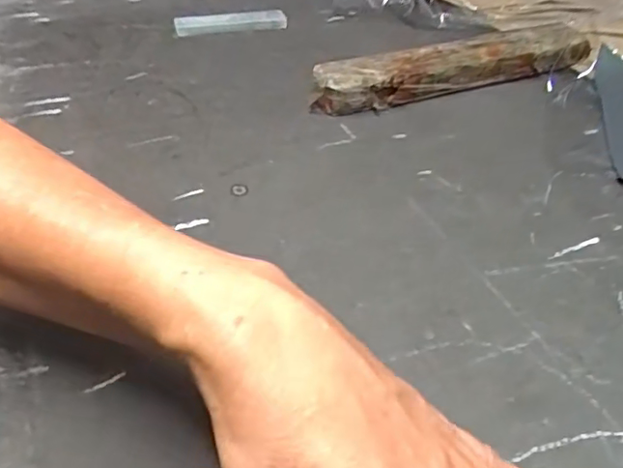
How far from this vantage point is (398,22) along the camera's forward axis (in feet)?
2.04

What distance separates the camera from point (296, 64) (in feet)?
1.77

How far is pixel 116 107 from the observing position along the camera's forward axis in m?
0.47

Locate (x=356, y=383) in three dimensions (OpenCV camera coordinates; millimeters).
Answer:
(14, 45, 173)

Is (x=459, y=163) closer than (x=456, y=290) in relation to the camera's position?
No

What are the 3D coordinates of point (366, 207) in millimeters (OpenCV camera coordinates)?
(37, -18, 383)

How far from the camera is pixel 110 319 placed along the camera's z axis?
0.20 meters

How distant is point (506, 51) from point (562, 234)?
0.21m

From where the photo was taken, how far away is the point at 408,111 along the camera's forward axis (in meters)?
0.48

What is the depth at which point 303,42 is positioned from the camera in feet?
1.93

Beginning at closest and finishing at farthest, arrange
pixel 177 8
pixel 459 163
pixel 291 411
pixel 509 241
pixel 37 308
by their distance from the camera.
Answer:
pixel 291 411 < pixel 37 308 < pixel 509 241 < pixel 459 163 < pixel 177 8

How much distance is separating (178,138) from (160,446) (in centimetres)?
24.0

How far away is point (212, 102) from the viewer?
0.47 m

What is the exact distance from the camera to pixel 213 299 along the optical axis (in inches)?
6.82

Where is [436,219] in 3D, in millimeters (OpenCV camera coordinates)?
(82, -9, 379)

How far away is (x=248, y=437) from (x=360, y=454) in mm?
32

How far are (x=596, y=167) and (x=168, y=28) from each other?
413mm

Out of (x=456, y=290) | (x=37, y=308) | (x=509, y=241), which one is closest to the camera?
(x=37, y=308)

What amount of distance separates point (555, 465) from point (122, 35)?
51.9cm

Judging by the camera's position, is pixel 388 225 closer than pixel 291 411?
No

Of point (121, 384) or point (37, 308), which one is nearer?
point (37, 308)

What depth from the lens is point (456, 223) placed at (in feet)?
1.24

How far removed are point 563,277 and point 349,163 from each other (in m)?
0.16
